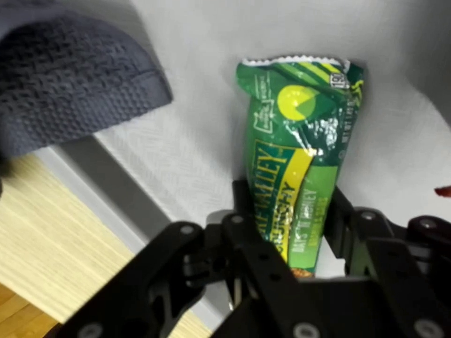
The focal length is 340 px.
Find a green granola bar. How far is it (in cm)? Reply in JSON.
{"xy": [306, 126], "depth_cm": 13.1}
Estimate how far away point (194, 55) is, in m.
0.147
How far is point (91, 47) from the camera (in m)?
0.143
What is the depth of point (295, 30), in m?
0.140
